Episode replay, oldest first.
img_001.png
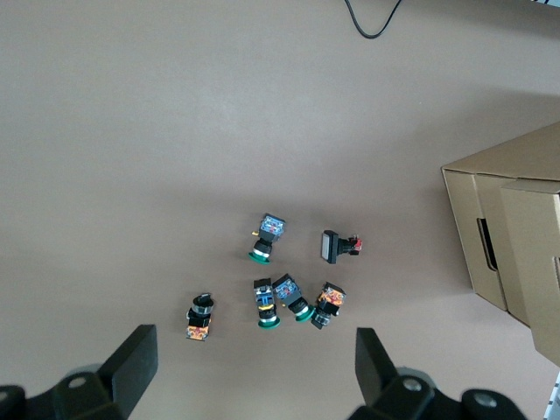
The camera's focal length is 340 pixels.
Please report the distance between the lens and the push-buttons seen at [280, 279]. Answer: 58 centimeters.
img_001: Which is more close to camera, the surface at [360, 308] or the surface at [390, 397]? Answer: The surface at [390, 397].
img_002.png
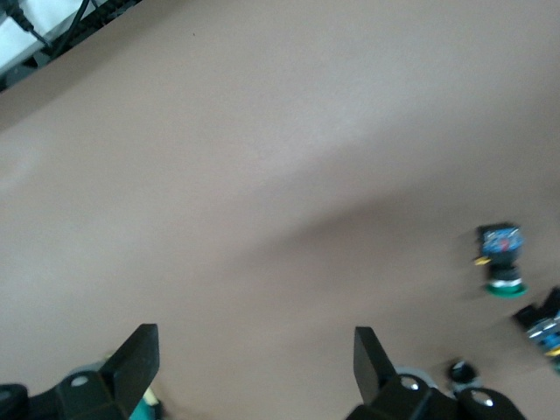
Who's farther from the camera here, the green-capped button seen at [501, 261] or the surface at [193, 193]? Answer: The surface at [193, 193].
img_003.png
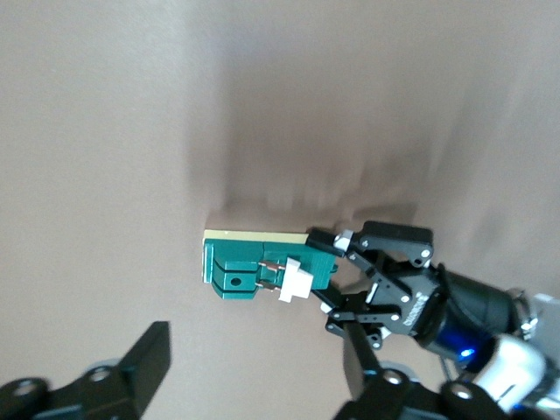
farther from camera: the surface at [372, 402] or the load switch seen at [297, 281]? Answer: The load switch seen at [297, 281].
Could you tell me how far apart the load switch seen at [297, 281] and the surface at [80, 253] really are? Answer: 20 centimeters.
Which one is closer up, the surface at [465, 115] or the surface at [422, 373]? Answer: The surface at [465, 115].
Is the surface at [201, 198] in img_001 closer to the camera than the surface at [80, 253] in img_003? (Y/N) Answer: N.
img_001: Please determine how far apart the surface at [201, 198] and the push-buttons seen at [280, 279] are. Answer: 19 centimeters.
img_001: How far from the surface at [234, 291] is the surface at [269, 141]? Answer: 26 centimeters.
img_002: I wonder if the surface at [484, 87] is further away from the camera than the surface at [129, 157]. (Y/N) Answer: N.
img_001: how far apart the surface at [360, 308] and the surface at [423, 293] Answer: 12 centimeters.
